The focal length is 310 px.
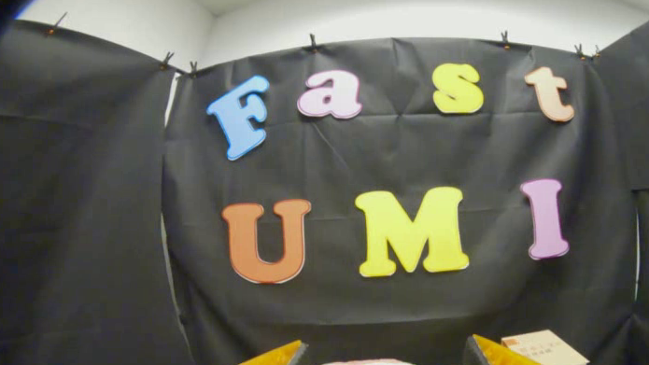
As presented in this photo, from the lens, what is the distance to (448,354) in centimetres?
79.4

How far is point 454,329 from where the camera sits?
817 millimetres

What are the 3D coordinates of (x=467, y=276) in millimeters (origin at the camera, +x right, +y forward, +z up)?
(459, 868, -344)

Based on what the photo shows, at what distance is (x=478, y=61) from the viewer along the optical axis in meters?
1.08

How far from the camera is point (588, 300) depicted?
0.71m

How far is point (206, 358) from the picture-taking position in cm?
98.0

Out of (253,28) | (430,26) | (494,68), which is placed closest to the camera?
(494,68)

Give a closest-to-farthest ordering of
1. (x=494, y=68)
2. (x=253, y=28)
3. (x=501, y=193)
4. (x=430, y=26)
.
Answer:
(x=501, y=193) < (x=494, y=68) < (x=430, y=26) < (x=253, y=28)

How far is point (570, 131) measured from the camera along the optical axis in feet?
2.92

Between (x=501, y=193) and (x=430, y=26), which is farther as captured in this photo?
(x=430, y=26)

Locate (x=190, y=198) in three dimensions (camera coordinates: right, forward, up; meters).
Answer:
(-0.547, 1.170, -0.052)

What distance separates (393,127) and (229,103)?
0.73 meters

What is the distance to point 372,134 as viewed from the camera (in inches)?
42.79

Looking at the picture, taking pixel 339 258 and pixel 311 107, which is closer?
pixel 339 258

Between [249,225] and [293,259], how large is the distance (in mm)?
222

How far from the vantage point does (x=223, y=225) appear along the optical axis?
3.710ft

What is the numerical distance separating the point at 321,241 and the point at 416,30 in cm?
114.2

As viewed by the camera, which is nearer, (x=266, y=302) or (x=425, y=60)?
(x=266, y=302)

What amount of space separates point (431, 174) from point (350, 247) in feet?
1.31

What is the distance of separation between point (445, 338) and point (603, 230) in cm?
75.3

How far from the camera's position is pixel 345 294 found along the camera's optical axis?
937 millimetres

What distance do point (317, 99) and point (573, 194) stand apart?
1054mm

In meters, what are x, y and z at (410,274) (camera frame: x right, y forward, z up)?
(0.274, 0.917, -0.341)
